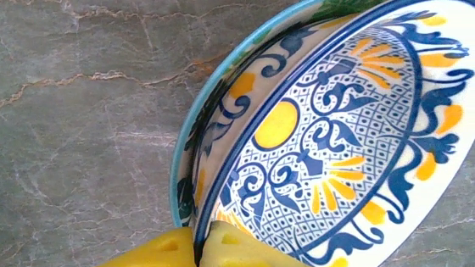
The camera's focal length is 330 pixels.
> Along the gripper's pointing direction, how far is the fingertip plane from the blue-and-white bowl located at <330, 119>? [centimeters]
About 5.9 centimeters, forward only.
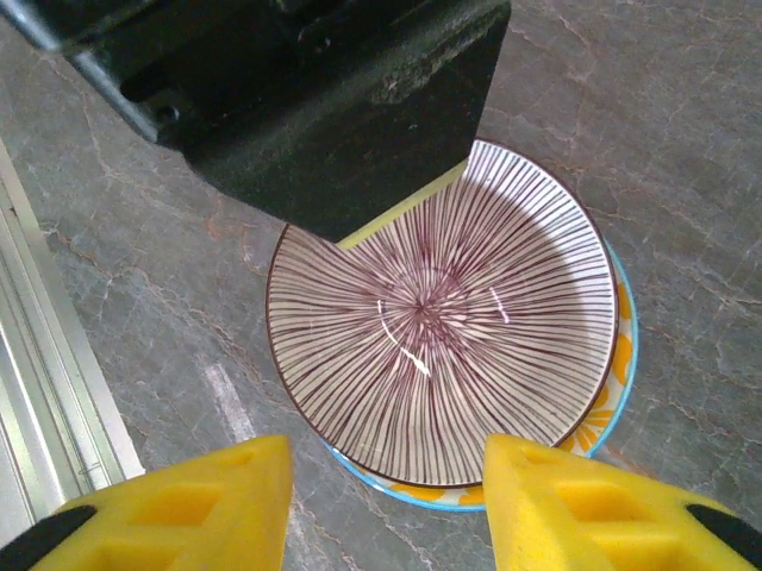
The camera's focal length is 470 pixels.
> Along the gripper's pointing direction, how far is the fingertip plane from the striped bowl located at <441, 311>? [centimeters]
About 9.7 centimeters, forward only.
